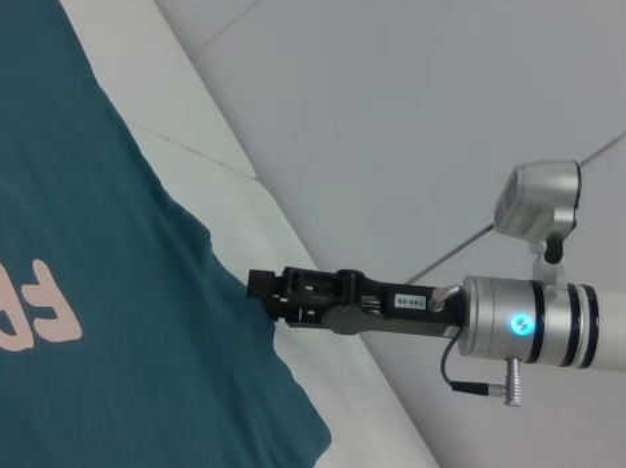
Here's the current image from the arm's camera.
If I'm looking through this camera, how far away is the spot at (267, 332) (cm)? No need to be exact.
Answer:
62 centimeters
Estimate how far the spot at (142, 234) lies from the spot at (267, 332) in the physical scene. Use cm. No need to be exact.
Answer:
14 centimeters
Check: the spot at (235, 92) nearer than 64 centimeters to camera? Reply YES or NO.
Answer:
NO
